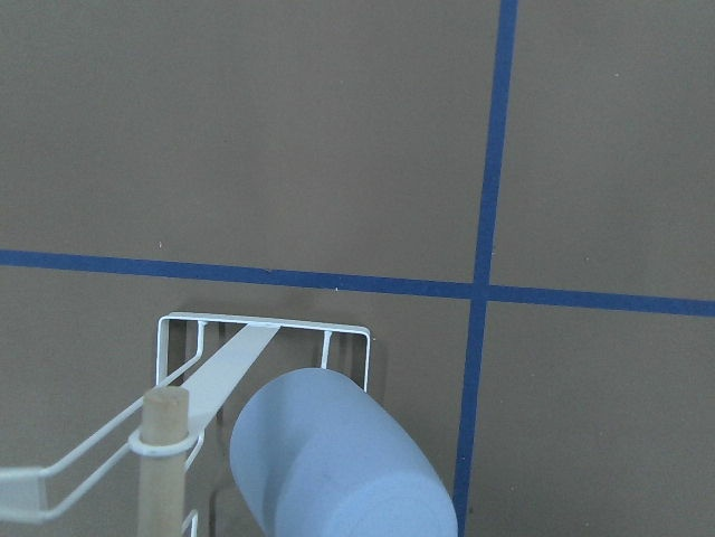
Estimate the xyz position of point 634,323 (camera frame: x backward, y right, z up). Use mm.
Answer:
(-323, 173, -33)

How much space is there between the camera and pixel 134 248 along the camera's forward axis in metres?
0.331

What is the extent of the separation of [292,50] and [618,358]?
278 millimetres

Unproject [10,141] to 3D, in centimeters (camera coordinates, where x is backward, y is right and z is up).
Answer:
(-32.8, -22.0, 8.2)

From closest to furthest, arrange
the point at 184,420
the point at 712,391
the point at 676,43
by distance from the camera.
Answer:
the point at 184,420, the point at 676,43, the point at 712,391

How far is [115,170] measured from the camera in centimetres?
32.7

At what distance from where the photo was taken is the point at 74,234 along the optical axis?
33.2 cm

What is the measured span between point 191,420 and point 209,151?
0.649ft

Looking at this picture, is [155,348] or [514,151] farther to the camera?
[155,348]

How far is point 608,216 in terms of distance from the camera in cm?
31.7

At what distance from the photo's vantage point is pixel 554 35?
0.306m

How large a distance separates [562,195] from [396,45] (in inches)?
5.33

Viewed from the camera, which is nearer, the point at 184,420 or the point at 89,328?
the point at 184,420

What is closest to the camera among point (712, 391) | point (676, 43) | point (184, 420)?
point (184, 420)

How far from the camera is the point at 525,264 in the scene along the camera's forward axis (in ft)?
1.057

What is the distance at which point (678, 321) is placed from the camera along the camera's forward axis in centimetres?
32.2

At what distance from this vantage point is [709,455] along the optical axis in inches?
13.01

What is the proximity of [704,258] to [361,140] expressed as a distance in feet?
0.730

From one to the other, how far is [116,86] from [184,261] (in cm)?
11.5

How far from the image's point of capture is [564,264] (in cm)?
32.1

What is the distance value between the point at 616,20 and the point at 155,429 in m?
0.324

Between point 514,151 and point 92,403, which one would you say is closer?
point 514,151

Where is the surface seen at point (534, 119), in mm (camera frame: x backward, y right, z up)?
(-312, 107, 91)
